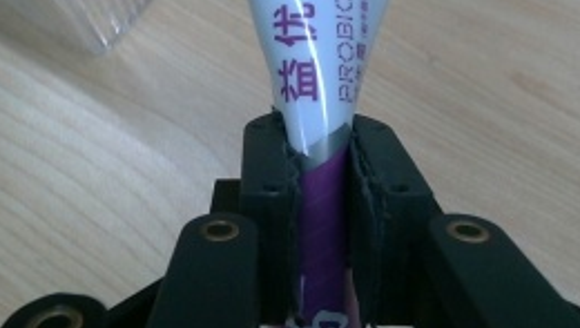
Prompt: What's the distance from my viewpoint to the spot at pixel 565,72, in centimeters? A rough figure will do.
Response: Roughly 22 centimeters.

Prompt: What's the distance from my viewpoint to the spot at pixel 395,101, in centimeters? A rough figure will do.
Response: Roughly 21 centimeters.

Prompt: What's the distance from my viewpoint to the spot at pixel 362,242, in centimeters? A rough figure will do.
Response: Roughly 9 centimeters.

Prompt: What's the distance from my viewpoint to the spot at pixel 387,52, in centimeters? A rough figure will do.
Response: Roughly 22 centimeters.

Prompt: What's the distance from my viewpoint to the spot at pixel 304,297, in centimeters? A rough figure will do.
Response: Roughly 9 centimeters.

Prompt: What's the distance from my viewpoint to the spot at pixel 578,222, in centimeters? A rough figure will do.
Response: Roughly 20 centimeters.

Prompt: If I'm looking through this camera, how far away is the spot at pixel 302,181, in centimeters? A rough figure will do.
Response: I'd say 9 centimeters.

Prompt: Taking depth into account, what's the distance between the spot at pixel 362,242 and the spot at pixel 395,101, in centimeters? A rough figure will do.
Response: About 13 centimeters.

